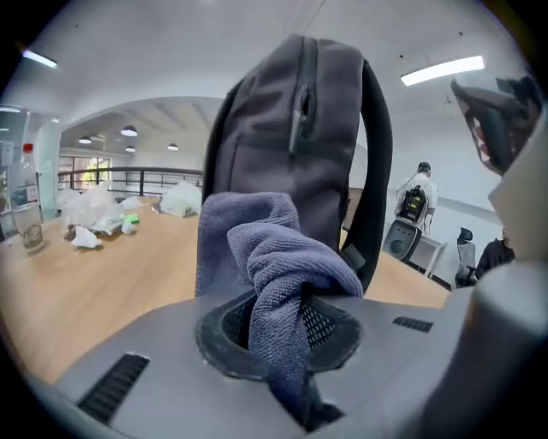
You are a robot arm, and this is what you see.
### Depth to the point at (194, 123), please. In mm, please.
The camera is 4269 millimetres from the point at (194, 123).

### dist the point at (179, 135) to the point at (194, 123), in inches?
Somewhere around 37.8 inches.

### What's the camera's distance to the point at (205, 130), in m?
That's 4.849 metres.

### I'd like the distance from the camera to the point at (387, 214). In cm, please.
About 254.2 centimetres from the camera.

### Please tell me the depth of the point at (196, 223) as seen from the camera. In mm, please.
373 millimetres.

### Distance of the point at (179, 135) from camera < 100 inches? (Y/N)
N

